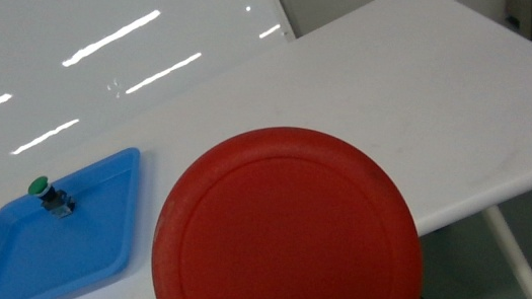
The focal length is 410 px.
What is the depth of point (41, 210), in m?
0.726
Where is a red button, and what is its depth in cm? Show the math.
Location: (287, 267)
Endpoints: (152, 254), (421, 254)
Size in pixels = 421 − 152 = 269 px
Actual size ≈ 4.3 cm
Depth = focal length × actual size ÷ size in pixels = 410 × 4.3 ÷ 269 = 6.6 cm
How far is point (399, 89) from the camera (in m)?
0.575
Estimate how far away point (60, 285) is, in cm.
56.9
